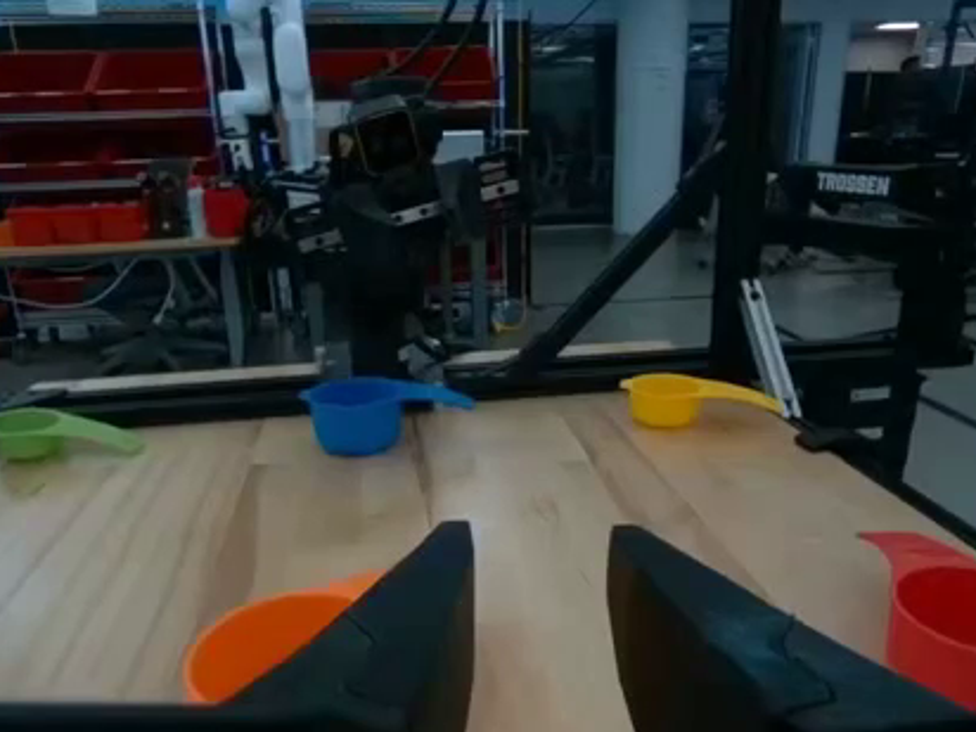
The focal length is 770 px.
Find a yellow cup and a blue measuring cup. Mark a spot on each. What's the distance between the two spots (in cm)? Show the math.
Yellow cup: pixel (666, 394), depth ≈ 71.3 cm
Blue measuring cup: pixel (356, 403), depth ≈ 66.7 cm
Offset across the image ≈ 28.0 cm
Depth offset = 71.3 − 66.7 = 4.6 cm
Distance = √(offset across the image² + depth offset²) = √(28.0² + 4.6²) = 28.4 cm
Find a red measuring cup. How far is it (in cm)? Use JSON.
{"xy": [962, 602], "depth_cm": 37.2}
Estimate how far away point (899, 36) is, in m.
5.038
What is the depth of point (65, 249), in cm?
267.3
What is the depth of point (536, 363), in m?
0.795
